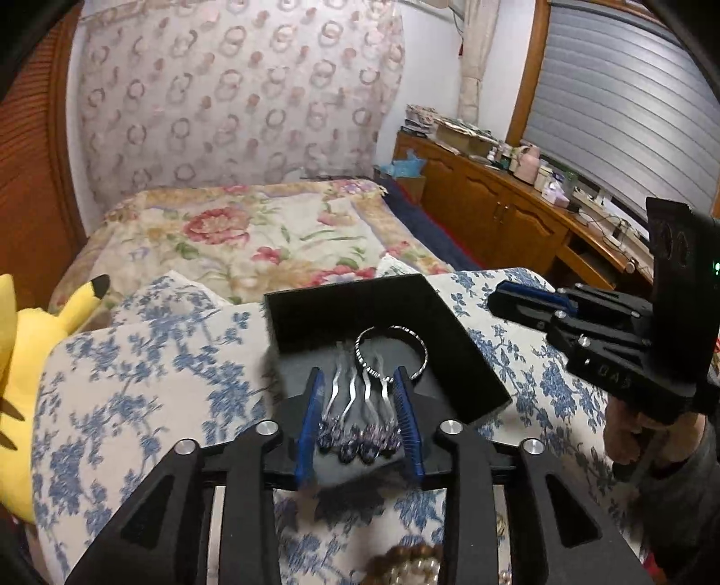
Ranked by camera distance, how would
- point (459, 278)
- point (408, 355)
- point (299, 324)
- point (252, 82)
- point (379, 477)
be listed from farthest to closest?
point (252, 82)
point (459, 278)
point (408, 355)
point (299, 324)
point (379, 477)

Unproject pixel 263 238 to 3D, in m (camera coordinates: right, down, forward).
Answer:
(-0.314, -0.219, 0.844)

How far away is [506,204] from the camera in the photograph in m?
1.252

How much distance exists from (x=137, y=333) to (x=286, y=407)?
0.677 ft

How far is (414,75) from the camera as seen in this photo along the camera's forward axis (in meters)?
1.552

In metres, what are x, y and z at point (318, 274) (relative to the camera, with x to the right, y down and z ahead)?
(-0.108, -0.083, 0.725)

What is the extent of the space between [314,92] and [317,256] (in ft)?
4.766

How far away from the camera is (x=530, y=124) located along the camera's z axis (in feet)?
4.309

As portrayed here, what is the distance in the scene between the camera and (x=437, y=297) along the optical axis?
209mm

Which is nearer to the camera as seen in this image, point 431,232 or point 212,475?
point 212,475

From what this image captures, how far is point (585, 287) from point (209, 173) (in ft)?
6.637

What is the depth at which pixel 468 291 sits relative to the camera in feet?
1.034

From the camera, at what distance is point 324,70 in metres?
1.338

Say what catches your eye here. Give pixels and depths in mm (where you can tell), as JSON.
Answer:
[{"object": "black tray", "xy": [360, 310], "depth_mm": 219}, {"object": "silver bangle", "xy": [399, 328]}]

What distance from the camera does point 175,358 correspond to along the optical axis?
0.623 feet

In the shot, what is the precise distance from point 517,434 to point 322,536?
0.173 metres

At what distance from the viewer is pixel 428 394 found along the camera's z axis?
20.7 centimetres

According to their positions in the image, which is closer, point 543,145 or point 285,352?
point 285,352
